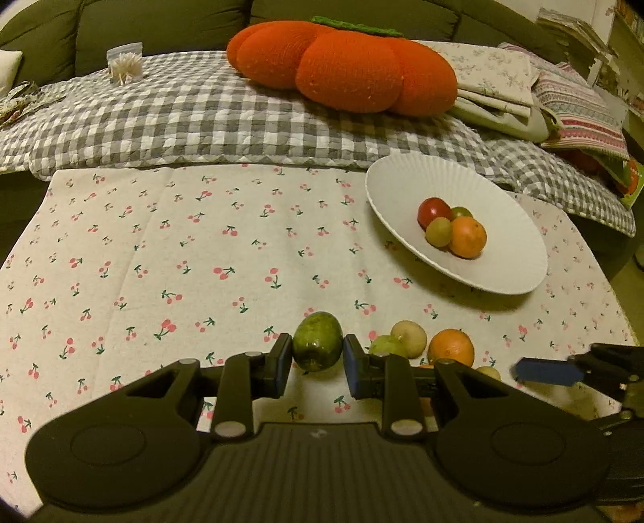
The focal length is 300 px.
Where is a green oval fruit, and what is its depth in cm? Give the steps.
Position in the image: (317, 341)
Opposite edges: (317, 311), (317, 371)
Size in the image = 371 − 311 = 60 px
True size ≈ 3.1 cm
Depth = focal length × true size ÷ size in the image = 300 × 3.1 ÷ 60 = 15.5 cm
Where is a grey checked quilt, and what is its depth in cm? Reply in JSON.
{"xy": [161, 121], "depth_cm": 29.9}
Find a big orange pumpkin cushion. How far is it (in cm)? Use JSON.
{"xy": [342, 68], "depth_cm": 28.3}
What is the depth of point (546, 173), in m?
0.41
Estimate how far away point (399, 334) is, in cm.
20.1
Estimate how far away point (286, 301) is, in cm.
22.2
